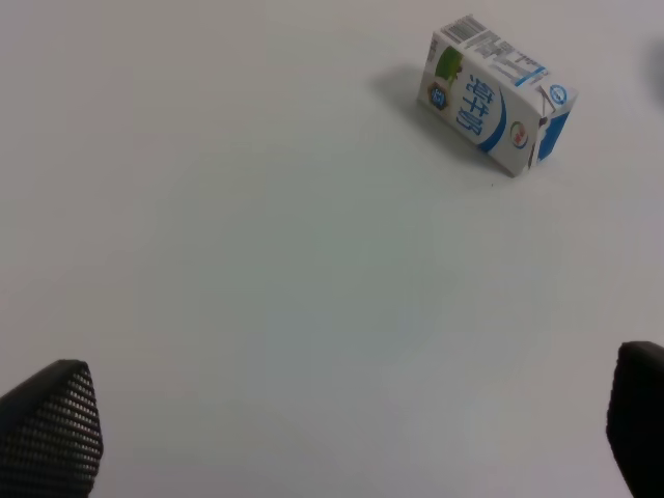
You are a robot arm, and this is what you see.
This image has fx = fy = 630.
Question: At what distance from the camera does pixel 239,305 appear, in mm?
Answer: 387 millimeters.

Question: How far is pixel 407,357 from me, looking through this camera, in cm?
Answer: The depth is 37.7 centimeters.

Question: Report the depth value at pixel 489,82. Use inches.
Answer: 16.9 inches from the camera.

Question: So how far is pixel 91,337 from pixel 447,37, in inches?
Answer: Roughly 12.0 inches in a straight line.

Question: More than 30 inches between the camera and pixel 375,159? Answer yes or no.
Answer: no

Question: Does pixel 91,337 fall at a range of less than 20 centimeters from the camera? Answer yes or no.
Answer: no

